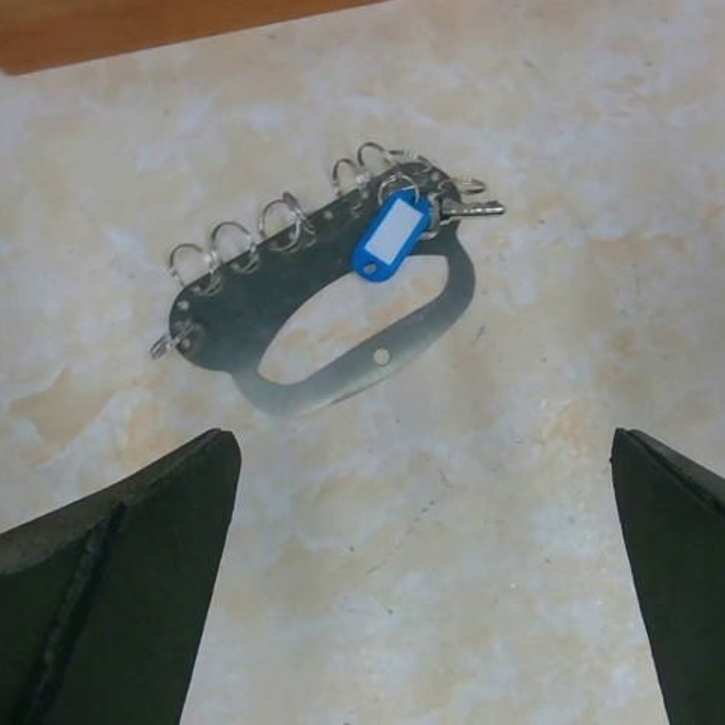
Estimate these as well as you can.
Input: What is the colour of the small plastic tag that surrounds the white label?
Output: Blue
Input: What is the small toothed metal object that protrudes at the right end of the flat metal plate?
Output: It is a key.
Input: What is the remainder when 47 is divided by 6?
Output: The remainder is 5.
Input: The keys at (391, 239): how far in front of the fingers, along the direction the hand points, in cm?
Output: 16.1 cm
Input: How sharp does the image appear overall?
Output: Slightly soft and blurred
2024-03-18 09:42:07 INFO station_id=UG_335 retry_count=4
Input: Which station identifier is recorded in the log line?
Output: The recorded station identifier is UG_335.
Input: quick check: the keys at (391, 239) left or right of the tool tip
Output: left
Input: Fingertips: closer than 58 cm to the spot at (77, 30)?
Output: yes
